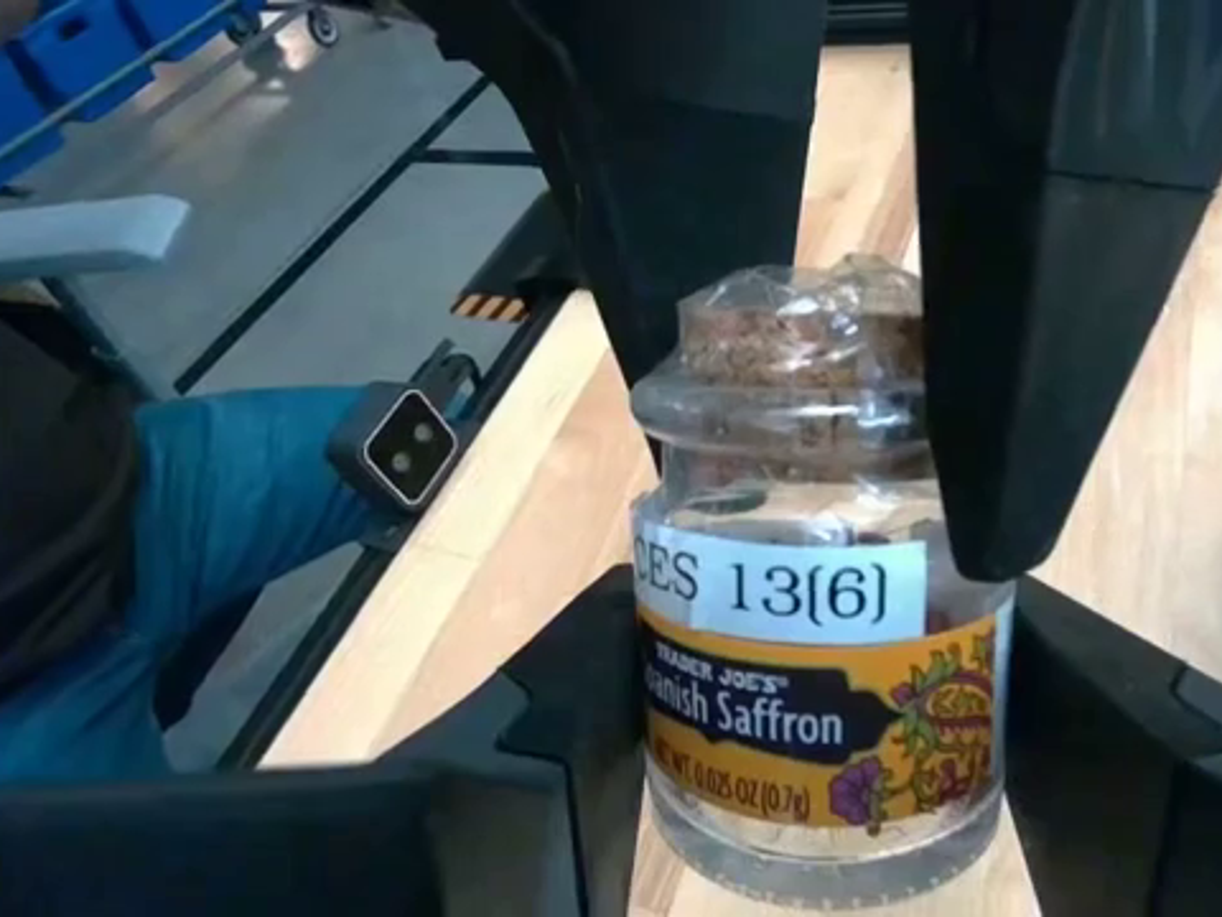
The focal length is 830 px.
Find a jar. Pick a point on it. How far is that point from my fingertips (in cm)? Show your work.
Where the fingertips would meet: pixel (817, 601), depth ~ 10.9 cm
Jar: pixel (823, 638), depth ~ 7.6 cm
Ahead = object depth - fingertip depth = 7.6 - 10.9 = -3.3 cm
Right of the fingertips ~ -0.3 cm
Down from the fingertips ~ -0.2 cm
Straight-line distance = sqrt(ahead**2 + right**2 + down**2) = sqrt((-3.3)**2 + (-0.3)**2 + (-0.2)**2) = 3.3 cm
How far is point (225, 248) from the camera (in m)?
2.267
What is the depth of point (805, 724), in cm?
7.7
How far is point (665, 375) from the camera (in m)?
0.088
